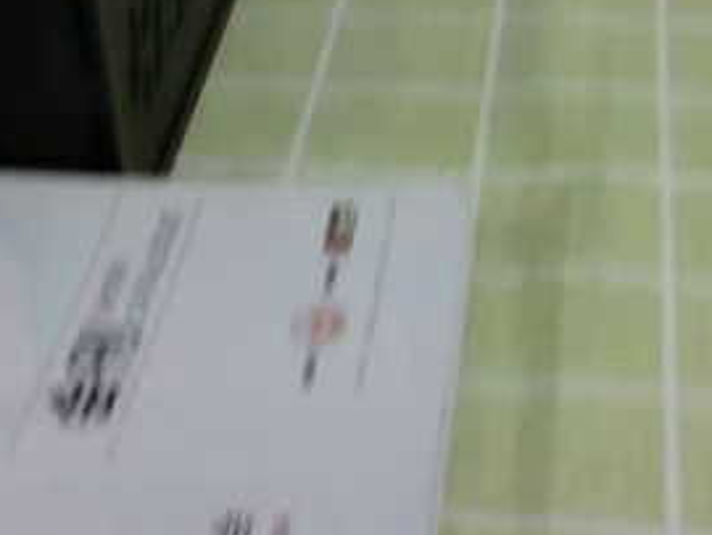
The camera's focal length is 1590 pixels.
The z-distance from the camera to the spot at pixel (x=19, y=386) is 31.6 centimetres.
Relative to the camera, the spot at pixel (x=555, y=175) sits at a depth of 38.3 centimetres.
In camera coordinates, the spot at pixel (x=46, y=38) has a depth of 33.7 centimetres.
